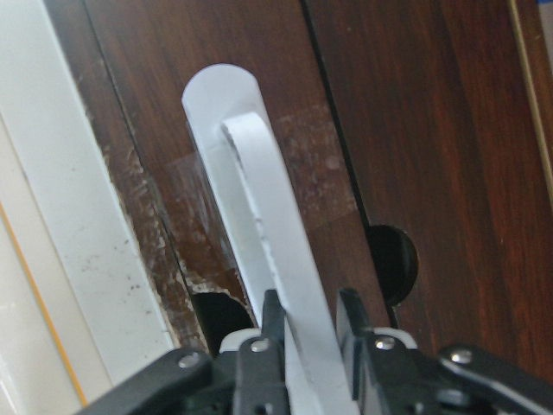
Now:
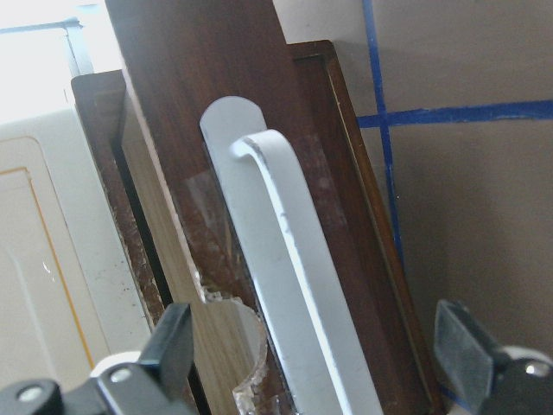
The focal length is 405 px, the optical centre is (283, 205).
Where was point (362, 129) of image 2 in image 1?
[546, 3]
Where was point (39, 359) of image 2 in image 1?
[2, 396]
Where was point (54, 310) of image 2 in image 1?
[20, 321]
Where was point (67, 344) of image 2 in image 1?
[45, 374]
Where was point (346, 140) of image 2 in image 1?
[515, 25]
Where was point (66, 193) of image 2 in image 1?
[22, 122]
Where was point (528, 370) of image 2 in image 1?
on the gripper
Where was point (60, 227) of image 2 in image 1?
[17, 184]
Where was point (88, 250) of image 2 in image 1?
[67, 222]
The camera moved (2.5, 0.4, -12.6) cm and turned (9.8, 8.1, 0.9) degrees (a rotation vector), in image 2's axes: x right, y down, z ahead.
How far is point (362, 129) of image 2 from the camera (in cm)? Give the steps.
Match in image 1: (546, 3)
Lens distortion: small
With the camera's turn undone = (546, 3) rotated by (-9.8, -8.1, -0.9) degrees = (455, 91)
Parallax in x = 455 - 362 = 93 px
Pixels from centre = 455 - 283 = 172 px
Depth = (focal length * move right - pixels from centre * move ahead) / parallax = (405 * 2.5 - 172 * (-12.6)) / 93 = (1012.5 - (-2167.2)) / 93 = 3179.7 / 93 = 34.2 cm
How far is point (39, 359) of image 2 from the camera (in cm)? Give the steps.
Match in image 1: (2, 396)
Lens distortion: small
With the camera's turn undone = (2, 396) rotated by (-9.8, -8.1, -0.9) degrees = (-130, 529)
Parallax in y = 529 - 359 = 170 px
Pixels from centre = 529 - 205 = 324 px
Depth = (focal length * move down - pixels from centre * move ahead) / parallax = (405 * 0.4 - 324 * (-12.6)) / 170 = (162 - (-4082.4)) / 170 = 4244.4 / 170 = 25.0 cm
